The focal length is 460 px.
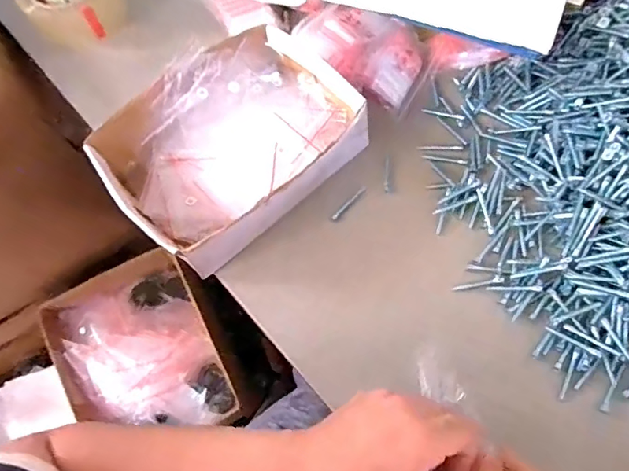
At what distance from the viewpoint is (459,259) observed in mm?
429

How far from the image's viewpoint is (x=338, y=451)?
27.1cm

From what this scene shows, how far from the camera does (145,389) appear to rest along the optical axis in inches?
29.86

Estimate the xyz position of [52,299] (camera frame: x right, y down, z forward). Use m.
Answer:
(-0.439, 0.111, 0.818)

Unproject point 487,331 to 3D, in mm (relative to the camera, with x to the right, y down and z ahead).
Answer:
(156, 86, 397)

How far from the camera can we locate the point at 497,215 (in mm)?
441

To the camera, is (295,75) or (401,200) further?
(295,75)

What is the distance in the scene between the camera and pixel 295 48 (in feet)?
1.68

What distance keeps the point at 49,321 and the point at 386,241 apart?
64.6 cm

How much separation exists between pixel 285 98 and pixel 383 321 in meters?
0.26

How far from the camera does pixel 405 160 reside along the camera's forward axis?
1.582 feet

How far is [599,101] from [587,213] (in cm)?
11.3

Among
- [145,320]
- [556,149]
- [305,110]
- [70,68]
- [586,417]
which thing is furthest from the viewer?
[145,320]

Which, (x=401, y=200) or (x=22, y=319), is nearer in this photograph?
(x=401, y=200)

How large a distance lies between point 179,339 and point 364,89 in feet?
1.70

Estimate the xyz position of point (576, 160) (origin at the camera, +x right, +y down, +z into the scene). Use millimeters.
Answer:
(251, -72, 424)

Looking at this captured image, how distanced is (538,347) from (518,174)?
0.17m

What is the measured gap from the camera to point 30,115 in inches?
24.35

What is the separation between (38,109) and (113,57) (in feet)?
0.39

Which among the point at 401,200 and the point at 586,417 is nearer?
the point at 586,417

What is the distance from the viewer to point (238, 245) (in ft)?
1.43

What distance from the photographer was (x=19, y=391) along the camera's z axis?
2.791ft

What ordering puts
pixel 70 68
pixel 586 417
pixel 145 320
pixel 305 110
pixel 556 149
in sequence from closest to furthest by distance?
pixel 586 417 < pixel 556 149 < pixel 305 110 < pixel 70 68 < pixel 145 320
